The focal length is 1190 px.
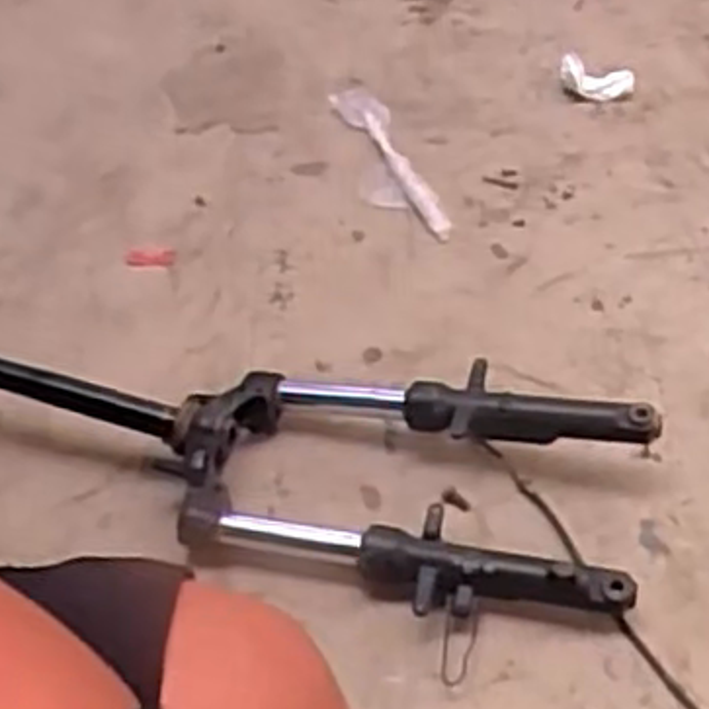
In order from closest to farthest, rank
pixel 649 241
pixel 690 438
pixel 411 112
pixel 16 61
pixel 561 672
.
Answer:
pixel 561 672 → pixel 690 438 → pixel 649 241 → pixel 411 112 → pixel 16 61

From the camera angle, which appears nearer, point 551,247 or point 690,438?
point 690,438

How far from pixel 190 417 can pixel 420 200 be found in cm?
37.4

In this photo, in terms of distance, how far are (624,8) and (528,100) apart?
0.226 metres

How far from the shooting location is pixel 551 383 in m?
1.117

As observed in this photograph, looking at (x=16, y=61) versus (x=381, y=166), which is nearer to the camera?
(x=381, y=166)

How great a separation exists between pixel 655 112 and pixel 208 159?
524 millimetres

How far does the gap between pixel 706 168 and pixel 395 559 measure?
589mm

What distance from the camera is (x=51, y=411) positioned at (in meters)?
1.091

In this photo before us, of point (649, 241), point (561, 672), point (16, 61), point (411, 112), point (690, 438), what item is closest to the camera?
point (561, 672)

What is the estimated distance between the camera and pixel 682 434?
1067mm

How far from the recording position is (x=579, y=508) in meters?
1.029

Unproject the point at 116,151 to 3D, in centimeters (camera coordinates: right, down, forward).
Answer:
(-26.7, -23.1, 137.1)

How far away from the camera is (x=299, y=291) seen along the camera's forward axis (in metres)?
1.224

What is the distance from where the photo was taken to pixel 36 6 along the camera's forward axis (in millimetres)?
1590

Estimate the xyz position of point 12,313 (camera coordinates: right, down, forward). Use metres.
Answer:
(-0.335, -0.043, 1.226)

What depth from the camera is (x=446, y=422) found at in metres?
1.044

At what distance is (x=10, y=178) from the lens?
1.358m

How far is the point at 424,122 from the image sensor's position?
53.56 inches

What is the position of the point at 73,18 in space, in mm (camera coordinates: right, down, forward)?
(-359, -432, 1549)

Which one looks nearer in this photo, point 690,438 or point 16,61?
point 690,438

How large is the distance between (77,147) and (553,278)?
566 millimetres

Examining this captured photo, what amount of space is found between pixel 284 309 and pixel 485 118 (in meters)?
0.370
